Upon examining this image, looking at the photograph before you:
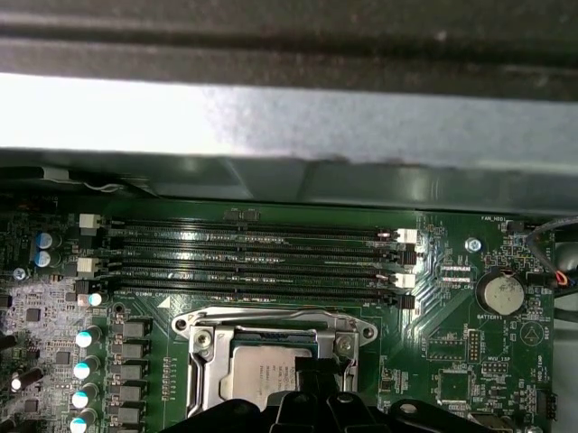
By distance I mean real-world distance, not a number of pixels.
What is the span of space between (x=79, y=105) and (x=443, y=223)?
7.09 inches

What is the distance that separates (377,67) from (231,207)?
6.00 inches

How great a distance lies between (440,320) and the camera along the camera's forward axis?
181 mm

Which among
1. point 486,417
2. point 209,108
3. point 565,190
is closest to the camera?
point 209,108

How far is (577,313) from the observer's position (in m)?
0.196

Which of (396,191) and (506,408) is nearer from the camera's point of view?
(396,191)

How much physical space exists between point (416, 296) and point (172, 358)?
0.418ft

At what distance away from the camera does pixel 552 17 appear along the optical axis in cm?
3.2

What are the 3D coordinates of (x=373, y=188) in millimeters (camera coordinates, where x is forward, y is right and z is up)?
(132, 32, 12)

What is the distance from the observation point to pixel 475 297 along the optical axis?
0.182 m

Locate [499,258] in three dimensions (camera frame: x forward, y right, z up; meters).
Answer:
(0.182, 0.109, -0.019)

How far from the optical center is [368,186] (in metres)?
0.127

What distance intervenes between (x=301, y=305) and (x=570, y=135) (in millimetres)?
155

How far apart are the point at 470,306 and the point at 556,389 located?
0.244ft

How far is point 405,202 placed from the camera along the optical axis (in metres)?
0.172

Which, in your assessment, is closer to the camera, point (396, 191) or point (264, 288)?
point (396, 191)

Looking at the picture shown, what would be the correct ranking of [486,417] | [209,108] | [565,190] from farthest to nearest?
1. [486,417]
2. [565,190]
3. [209,108]

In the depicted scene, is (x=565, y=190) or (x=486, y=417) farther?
(x=486, y=417)

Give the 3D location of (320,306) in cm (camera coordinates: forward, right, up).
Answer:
(17.9, 1.6, -4.2)

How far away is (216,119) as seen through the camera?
0.033m

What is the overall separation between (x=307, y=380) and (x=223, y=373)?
0.186 feet

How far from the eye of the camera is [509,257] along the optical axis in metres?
0.183

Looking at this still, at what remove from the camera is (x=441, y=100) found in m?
0.033
